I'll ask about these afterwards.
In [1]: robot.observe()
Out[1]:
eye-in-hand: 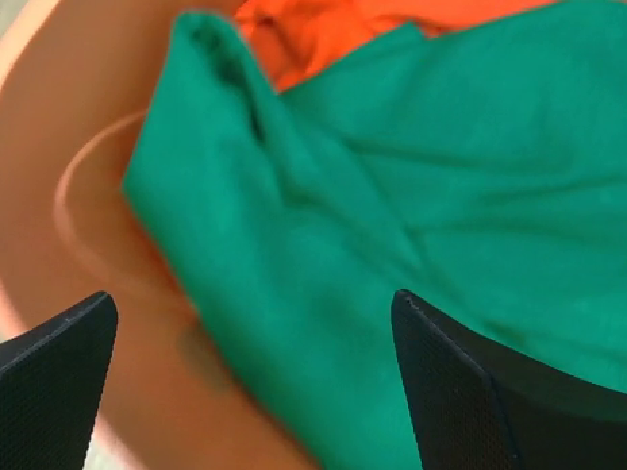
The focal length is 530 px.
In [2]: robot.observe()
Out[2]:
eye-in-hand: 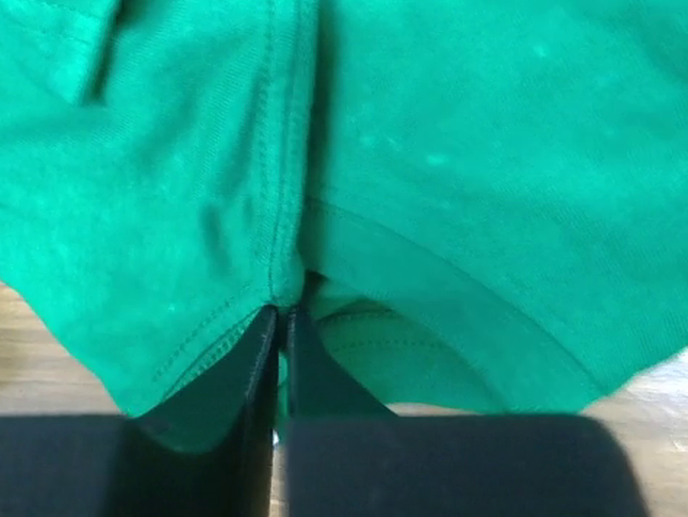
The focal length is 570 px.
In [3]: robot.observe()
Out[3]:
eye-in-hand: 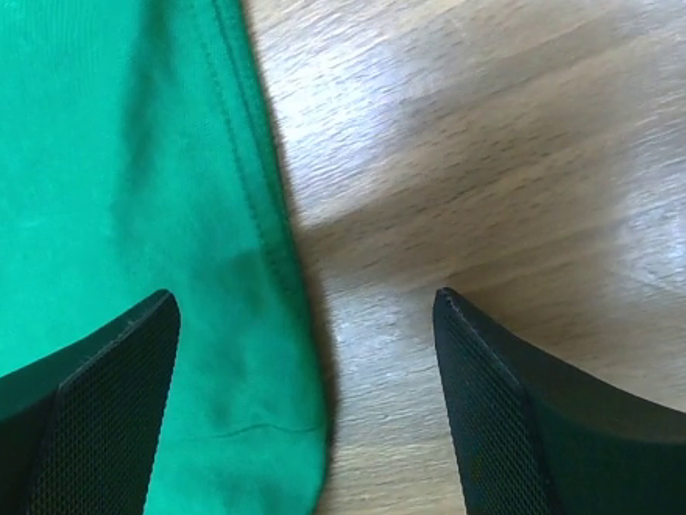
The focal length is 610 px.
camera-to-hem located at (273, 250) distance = 16 cm
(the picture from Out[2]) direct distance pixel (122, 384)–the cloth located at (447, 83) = 12 cm
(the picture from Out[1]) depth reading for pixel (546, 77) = 20 cm
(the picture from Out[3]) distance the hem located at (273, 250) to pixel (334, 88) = 5 cm
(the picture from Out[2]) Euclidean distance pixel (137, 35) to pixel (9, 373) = 14 cm
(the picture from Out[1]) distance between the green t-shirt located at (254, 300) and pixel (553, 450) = 15 cm
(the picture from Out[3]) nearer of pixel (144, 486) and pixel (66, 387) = Pixel (66, 387)
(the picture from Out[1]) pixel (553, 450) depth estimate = 7 cm
